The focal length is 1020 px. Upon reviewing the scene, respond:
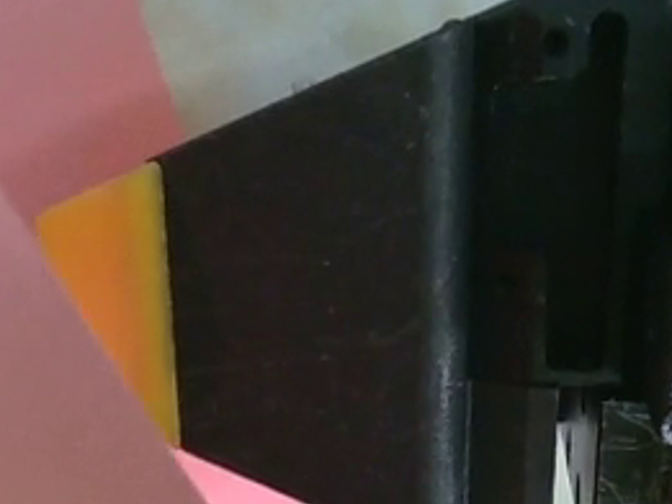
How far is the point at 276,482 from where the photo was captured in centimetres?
11.5

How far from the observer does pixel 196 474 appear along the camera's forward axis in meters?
0.18

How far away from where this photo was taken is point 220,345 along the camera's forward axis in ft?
0.37

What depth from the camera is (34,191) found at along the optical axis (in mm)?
166

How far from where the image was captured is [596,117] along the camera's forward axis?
0.10 metres

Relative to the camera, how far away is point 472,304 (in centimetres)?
10.8

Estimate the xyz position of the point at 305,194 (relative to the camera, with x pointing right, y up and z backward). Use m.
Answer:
(-0.003, 0.006, -0.106)

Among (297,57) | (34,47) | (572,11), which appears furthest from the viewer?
(297,57)

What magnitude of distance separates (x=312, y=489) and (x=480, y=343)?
0.99 inches

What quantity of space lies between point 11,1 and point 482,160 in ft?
0.31

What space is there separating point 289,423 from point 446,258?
2.6cm

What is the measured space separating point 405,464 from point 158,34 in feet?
0.35

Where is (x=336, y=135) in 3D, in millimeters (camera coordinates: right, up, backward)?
(0, 12, -104)

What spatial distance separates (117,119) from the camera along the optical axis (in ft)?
0.58

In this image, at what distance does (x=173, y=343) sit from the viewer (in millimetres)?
115

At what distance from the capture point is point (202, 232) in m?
0.11

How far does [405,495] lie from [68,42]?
0.10 m

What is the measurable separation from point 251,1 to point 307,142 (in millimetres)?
104

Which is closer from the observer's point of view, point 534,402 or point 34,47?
point 534,402

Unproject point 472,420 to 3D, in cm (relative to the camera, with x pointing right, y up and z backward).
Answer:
(1.5, -1.8, -11.1)

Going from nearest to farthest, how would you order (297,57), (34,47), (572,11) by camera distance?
(572,11) < (34,47) < (297,57)

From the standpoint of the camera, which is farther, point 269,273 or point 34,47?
point 34,47
